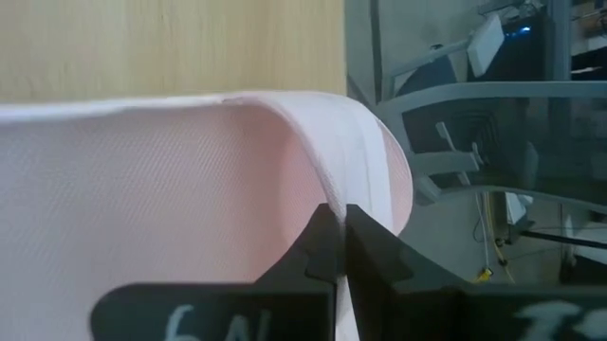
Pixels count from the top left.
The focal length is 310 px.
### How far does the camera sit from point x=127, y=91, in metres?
~0.137 metres.

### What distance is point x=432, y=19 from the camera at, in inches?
~82.4 inches.

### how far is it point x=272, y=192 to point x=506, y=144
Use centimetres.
~106.9 centimetres.

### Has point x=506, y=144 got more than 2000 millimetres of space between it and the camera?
No.

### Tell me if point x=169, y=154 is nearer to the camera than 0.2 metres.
Yes.

